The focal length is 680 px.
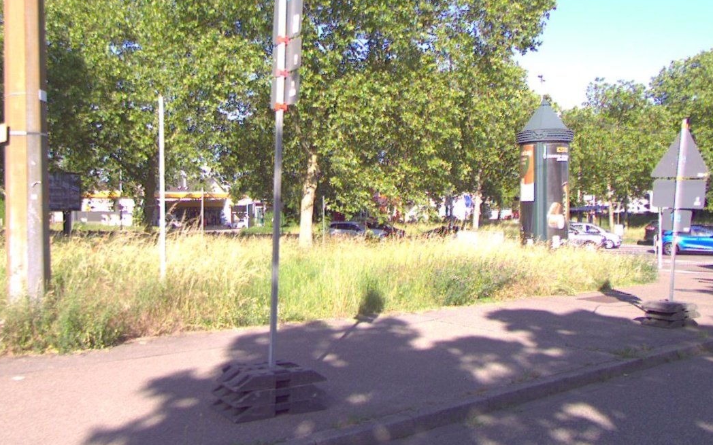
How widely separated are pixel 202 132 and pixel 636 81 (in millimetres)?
49790

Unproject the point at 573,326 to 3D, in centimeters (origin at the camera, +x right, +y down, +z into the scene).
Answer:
(289, 136, 964)

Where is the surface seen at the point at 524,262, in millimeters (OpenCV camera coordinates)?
(3164, 751, 13552)

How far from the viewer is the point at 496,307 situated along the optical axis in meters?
11.3

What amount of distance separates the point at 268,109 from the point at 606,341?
27994 millimetres

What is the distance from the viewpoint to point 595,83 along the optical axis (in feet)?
220

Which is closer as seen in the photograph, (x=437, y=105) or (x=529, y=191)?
(x=529, y=191)

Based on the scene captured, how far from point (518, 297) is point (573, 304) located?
39.6 inches

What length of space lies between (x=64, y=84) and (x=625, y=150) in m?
55.5

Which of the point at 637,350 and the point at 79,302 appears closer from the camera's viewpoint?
the point at 79,302

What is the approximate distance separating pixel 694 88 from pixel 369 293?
80603 millimetres

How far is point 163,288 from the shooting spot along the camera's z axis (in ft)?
26.1

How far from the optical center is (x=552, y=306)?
11.7 meters

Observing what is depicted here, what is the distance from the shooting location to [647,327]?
1004cm

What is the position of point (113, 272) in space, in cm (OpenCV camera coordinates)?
(-309, 61, 828)

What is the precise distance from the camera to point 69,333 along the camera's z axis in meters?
6.68

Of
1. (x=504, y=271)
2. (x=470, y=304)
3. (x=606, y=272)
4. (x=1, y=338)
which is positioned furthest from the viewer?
(x=606, y=272)

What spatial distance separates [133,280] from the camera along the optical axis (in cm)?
805

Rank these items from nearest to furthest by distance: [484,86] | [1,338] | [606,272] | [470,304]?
[1,338], [470,304], [606,272], [484,86]

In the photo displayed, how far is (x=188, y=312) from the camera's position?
828 cm

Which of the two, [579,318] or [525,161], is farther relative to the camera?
[525,161]

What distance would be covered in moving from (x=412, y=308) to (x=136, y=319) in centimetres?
456

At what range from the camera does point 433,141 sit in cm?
2771
